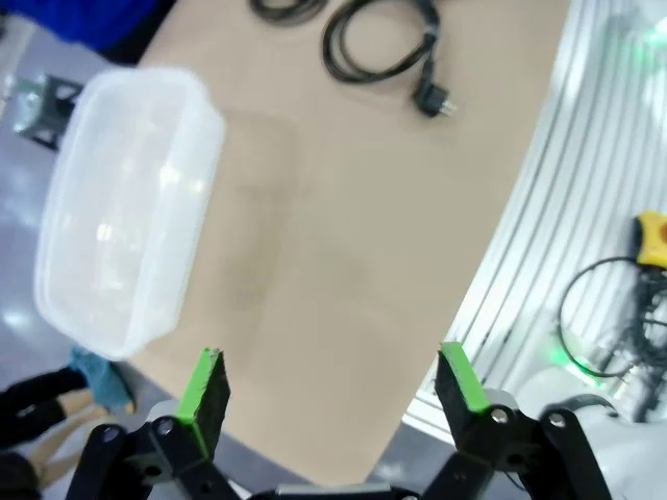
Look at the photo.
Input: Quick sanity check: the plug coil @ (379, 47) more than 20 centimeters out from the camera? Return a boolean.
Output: true
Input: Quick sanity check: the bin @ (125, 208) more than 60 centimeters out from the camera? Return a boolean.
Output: false
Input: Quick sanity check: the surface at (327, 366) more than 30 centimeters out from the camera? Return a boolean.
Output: true
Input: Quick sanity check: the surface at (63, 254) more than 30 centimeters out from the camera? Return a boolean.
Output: true
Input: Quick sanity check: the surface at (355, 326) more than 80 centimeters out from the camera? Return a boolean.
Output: false
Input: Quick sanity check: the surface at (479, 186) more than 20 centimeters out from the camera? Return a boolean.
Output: true
